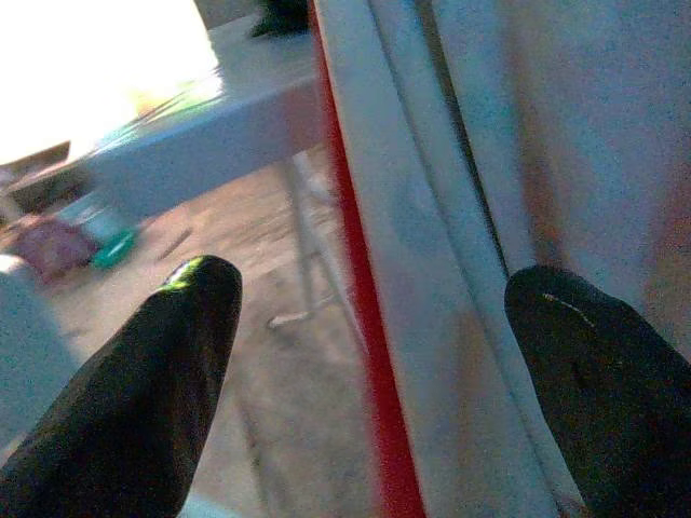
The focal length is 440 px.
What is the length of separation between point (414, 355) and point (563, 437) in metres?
0.039

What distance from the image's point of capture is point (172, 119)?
266 millimetres

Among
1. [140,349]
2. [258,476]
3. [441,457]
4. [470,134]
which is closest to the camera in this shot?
[140,349]

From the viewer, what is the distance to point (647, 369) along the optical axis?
6.2 centimetres

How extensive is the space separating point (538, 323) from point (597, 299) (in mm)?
13

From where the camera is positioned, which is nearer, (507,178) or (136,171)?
(507,178)

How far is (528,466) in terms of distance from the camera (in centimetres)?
10.2

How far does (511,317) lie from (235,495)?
96.7 cm

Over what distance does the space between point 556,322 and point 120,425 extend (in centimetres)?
7.2

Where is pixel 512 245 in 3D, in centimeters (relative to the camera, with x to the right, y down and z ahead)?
(4.6, -0.4, 12.4)

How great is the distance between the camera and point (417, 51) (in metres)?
0.128

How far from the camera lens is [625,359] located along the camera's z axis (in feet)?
0.209

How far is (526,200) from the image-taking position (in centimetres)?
12.1

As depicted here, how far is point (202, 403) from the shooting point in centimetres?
7.8

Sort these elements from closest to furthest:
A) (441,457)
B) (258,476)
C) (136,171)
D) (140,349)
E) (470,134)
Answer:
(140,349)
(441,457)
(470,134)
(136,171)
(258,476)

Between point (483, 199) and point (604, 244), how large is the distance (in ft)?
0.112

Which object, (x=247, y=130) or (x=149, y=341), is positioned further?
(x=247, y=130)

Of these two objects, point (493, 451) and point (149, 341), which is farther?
point (493, 451)

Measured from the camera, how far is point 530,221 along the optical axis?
121 mm

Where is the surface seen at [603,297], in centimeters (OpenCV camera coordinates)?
(4.6, 0.7, 7.8)

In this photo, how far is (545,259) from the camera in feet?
0.389

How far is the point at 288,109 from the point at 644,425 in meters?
0.261

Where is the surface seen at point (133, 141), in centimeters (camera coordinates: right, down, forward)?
(-12.5, -6.8, 25.2)
